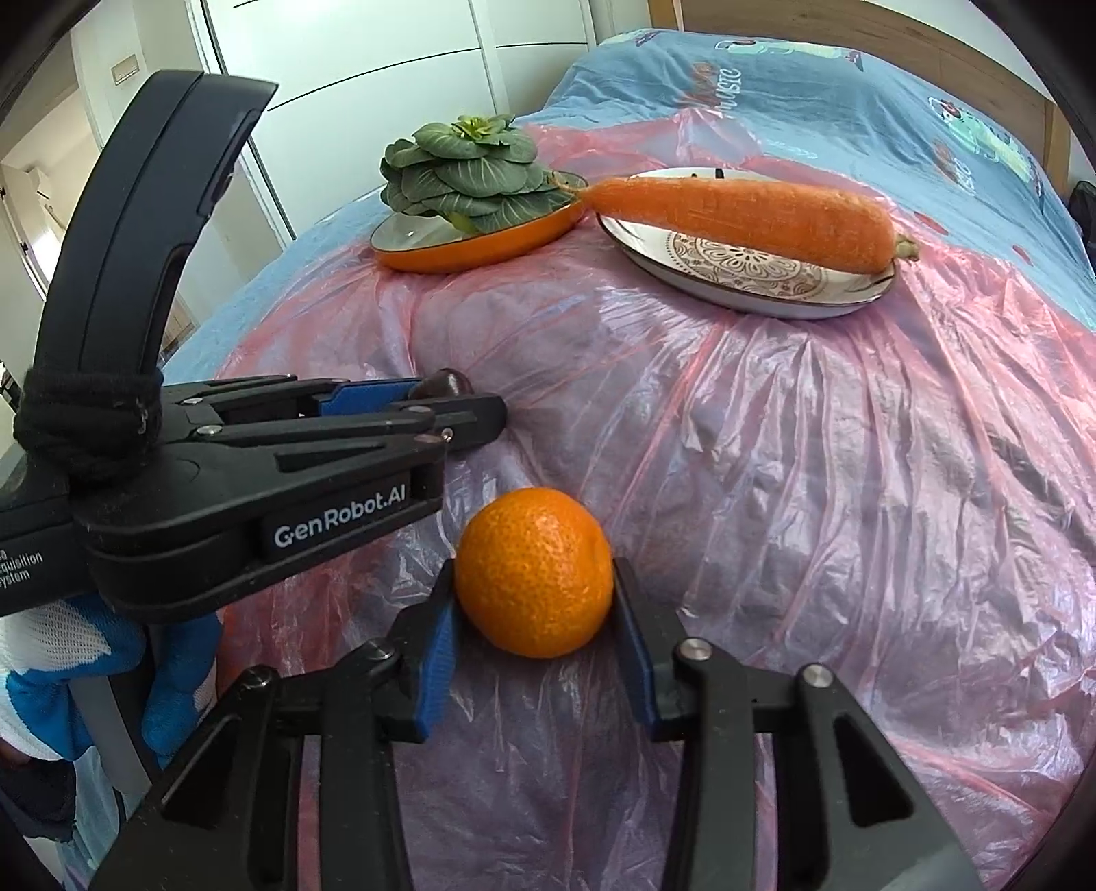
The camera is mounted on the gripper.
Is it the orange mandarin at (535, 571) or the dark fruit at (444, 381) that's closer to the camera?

orange mandarin

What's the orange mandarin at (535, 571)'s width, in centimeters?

3.9

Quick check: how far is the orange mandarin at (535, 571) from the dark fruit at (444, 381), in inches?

3.5

